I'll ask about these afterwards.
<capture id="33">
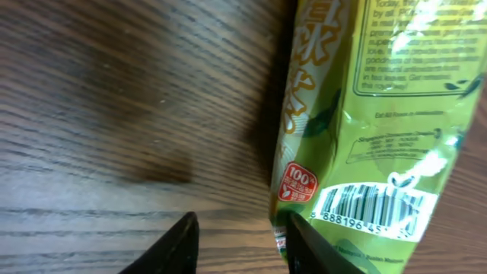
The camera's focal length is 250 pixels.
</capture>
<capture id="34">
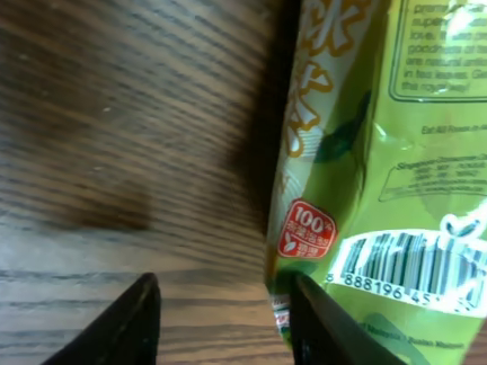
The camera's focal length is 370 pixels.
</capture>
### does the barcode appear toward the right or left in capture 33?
right

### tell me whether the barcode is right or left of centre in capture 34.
right

